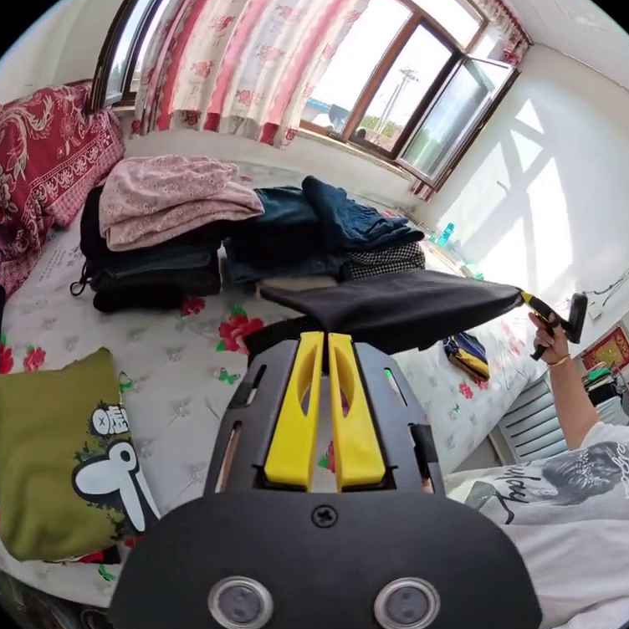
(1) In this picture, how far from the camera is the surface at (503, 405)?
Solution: I'd say 82.1 centimeters.
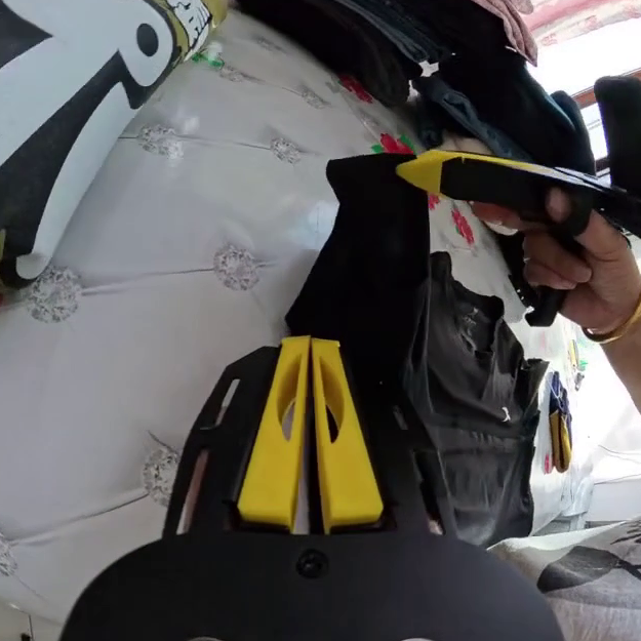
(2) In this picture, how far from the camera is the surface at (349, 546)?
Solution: I'd say 4.6 centimeters.
